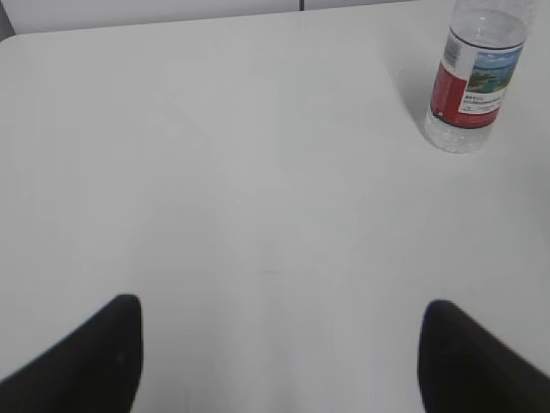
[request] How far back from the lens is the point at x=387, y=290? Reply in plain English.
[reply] Along the camera's viewing axis, the point at x=387, y=290 is 394mm out.
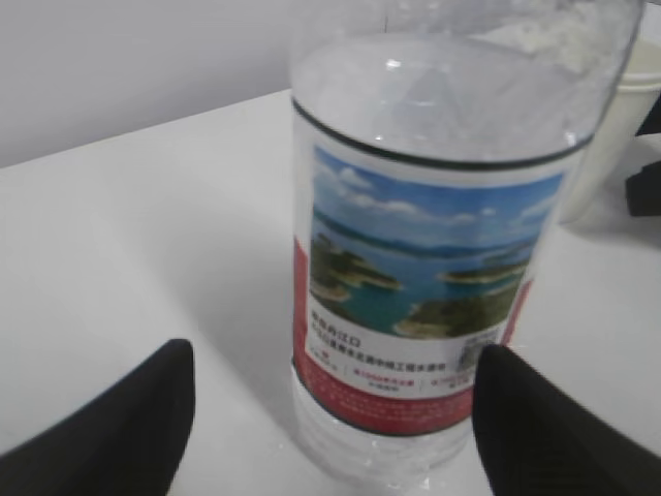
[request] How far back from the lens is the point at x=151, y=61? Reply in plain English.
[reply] Along the camera's viewing axis, the point at x=151, y=61 is 338mm out.
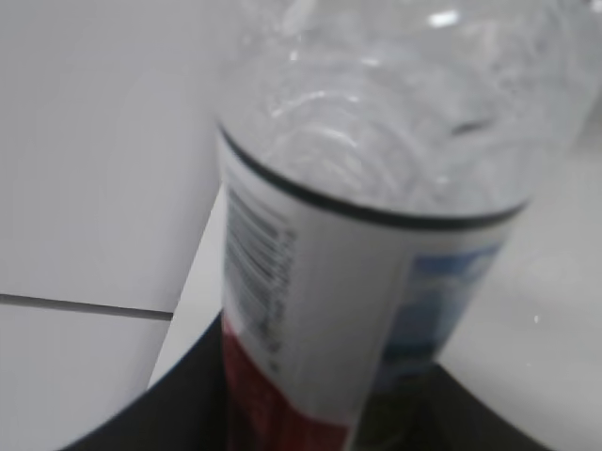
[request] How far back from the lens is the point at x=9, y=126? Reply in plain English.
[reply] Along the camera's viewing axis, the point at x=9, y=126 is 257mm out.
